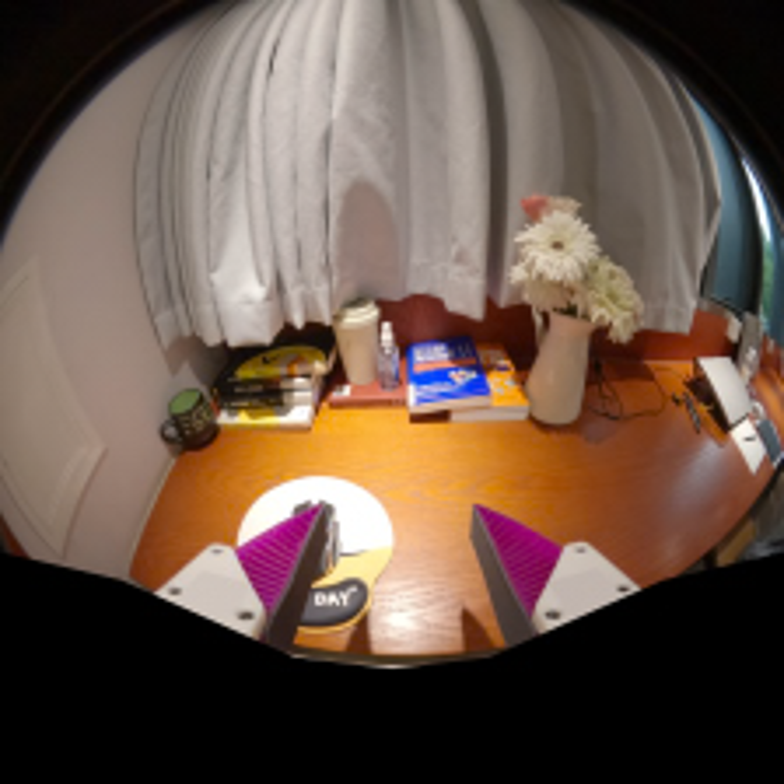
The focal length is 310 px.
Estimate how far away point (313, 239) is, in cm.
40.4
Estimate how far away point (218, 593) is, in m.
0.067
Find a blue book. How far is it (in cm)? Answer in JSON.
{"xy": [446, 372], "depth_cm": 58.3}
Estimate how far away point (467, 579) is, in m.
0.324
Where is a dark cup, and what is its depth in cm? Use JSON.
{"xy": [190, 421], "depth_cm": 48.7}
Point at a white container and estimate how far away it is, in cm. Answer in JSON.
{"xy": [355, 323], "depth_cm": 52.5}
